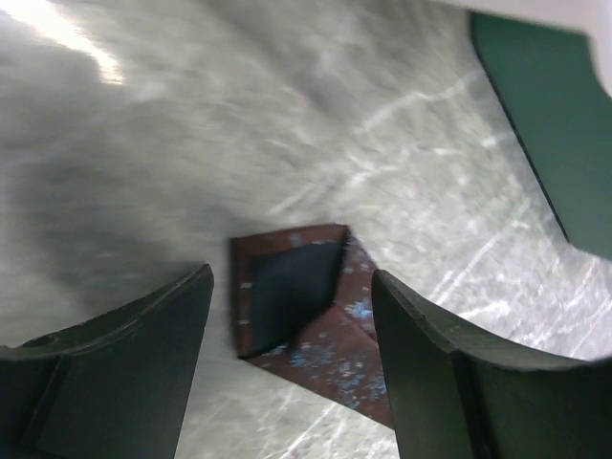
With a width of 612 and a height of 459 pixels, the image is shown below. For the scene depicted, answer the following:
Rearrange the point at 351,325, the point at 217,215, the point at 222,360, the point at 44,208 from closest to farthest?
the point at 44,208 < the point at 217,215 < the point at 222,360 < the point at 351,325

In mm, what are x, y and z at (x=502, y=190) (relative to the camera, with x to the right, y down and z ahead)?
(137, -29, 258)

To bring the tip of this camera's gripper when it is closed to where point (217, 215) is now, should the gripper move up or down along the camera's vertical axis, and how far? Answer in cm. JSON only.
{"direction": "up", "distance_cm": 2.4}

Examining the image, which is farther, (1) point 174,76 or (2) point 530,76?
(2) point 530,76

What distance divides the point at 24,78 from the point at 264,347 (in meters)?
0.137

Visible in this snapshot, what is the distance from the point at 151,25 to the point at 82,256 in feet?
0.259

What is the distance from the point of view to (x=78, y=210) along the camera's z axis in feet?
0.398

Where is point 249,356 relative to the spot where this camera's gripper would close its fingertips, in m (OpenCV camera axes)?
(-0.020, 0.041, 0.027)

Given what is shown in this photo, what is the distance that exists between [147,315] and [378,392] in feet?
0.607

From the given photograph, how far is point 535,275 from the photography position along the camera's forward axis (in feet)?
1.090

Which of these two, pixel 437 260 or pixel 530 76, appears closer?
pixel 530 76

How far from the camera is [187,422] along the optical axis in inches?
6.76

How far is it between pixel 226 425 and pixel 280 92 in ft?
0.521

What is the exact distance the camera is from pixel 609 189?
0.749ft

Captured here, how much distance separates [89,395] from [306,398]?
16.4 centimetres

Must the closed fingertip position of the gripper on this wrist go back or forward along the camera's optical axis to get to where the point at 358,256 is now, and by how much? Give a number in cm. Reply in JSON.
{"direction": "forward", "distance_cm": 4.8}

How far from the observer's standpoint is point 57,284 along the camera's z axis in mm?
125

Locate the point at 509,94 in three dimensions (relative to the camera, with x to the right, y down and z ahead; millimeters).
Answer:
(116, -78, 211)

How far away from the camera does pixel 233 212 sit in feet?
0.499

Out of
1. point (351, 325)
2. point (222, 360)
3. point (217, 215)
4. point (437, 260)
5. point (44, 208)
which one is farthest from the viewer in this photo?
point (437, 260)

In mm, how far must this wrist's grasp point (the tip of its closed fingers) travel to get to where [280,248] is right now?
22

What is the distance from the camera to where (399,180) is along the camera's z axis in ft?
0.652

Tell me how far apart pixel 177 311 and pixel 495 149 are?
0.219 metres

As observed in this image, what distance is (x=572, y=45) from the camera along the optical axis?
155 millimetres

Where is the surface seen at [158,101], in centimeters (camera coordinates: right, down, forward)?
(-4.9, -4.4, 12.4)

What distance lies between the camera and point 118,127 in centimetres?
12.0

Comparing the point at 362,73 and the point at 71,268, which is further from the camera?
the point at 362,73
